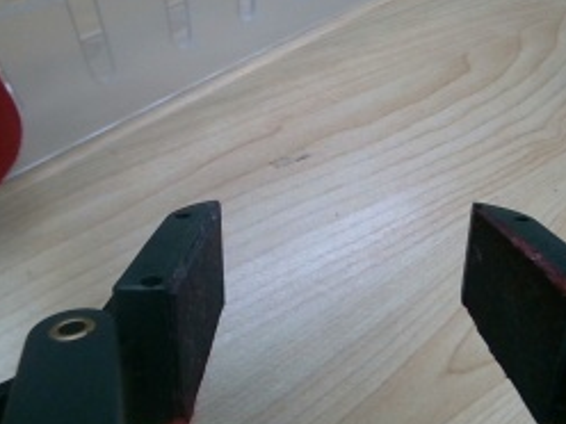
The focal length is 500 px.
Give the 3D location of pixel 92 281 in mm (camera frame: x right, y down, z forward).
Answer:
(-81, 30, 213)

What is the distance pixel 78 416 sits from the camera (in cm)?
5.5

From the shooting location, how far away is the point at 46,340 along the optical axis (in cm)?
6.7

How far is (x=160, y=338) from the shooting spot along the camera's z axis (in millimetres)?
76

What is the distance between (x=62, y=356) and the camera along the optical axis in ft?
0.21

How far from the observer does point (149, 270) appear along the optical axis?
0.257 ft

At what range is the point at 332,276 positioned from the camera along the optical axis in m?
0.23

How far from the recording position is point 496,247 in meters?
0.09

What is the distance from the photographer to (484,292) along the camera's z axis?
3.88 inches

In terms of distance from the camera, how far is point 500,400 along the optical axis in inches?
8.06

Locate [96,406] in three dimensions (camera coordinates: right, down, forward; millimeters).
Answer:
(-21, 22, 56)

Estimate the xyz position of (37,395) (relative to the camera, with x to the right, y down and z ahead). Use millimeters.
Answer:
(-28, 21, 58)
